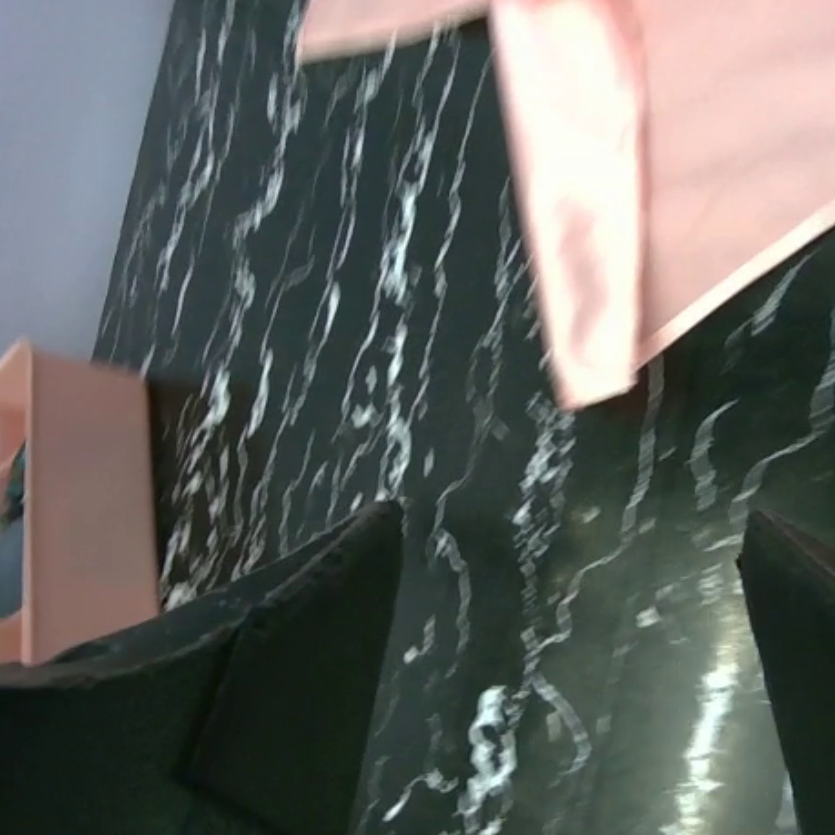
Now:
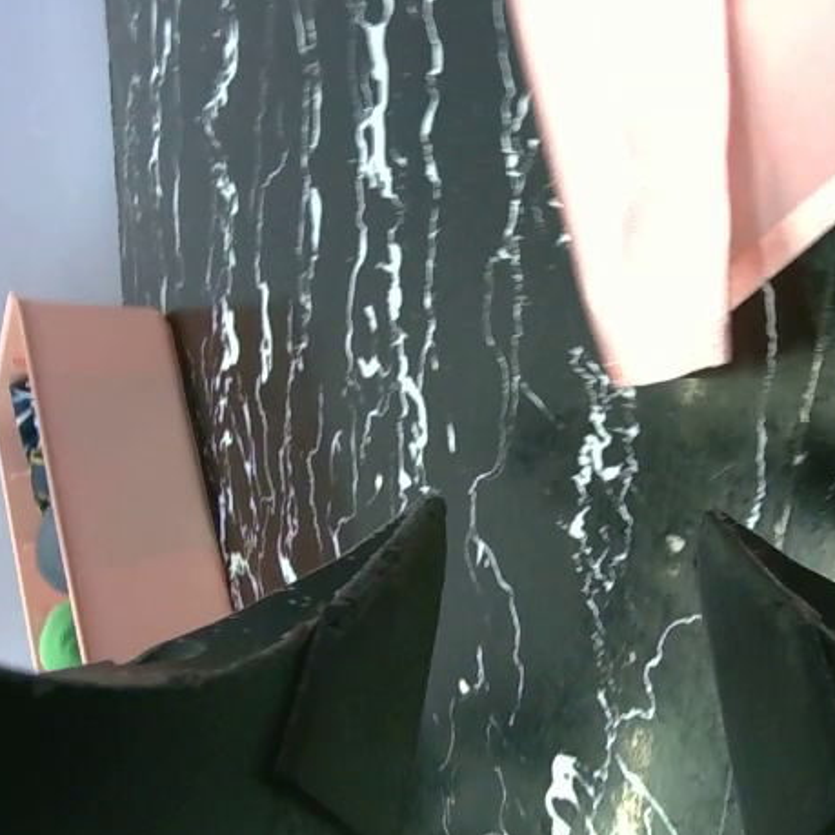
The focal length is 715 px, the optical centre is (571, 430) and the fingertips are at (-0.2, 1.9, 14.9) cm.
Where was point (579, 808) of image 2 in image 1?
[498, 729]
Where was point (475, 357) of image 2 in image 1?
[456, 408]
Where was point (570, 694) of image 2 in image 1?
[502, 639]
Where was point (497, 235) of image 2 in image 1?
[485, 329]
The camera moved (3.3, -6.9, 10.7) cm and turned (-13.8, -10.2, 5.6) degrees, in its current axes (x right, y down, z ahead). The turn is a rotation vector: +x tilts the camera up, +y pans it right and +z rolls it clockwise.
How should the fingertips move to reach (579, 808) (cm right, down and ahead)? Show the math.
In image 1: (498, 729)
Lens distortion: small
Without the rotation = (498, 729) rotated by (13.8, 10.2, -5.6) degrees = (646, 541)
Parallax in y = 541 - 808 = -267 px
Pixels from centre = 541 - 430 = 111 px
Depth = (focal length * move down - pixels from centre * move ahead) / parallax = (715 * (-6.9) - 111 * 10.7) / (-267) = (-4933.5 - 1187.7) / (-267) = -6121.2 / (-267) = 22.9 cm
Right of the camera = (x - centre x) * depth / focal length = (579 - 571) * 22.9 / 715 = 0.3 cm
Down from the camera = (y - centre y) * depth / focal length = (808 - 430) * 22.9 / 715 = 12.1 cm
From the fingertips = (right, down, depth) - fingertips = (0.3, 12.1, 22.9) - (-0.2, 1.9, 14.9) = (0.5, 10.2, 8.0) cm
Between the fingers? no
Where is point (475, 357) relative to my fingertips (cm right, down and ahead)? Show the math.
In image 1: (456, 408)
Lens distortion: small
Without the rotation = (456, 408) rotated by (13.8, 10.2, -5.6) degrees = (573, 238)
Parallax in y = 238 - 357 = -119 px
Pixels from centre = 238 - 430 = -192 px
Depth = (focal length * move down - pixels from centre * move ahead) / parallax = (715 * (-6.9) - (-192) * 10.7) / (-119) = (-4933.5 - (-2054.4)) / (-119) = -2879.1 / (-119) = 24.2 cm
Right of the camera = (x - centre x) * depth / focal length = (475 - 571) * 24.2 / 715 = -3.2 cm
Down from the camera = (y - centre y) * depth / focal length = (357 - 430) * 24.2 / 715 = -2.5 cm
From the fingertips = (right, down, depth) - fingertips = (-3.2, -2.5, 24.2) - (-0.2, 1.9, 14.9) = (-3.0, -4.4, 9.3) cm
Between the fingers? no
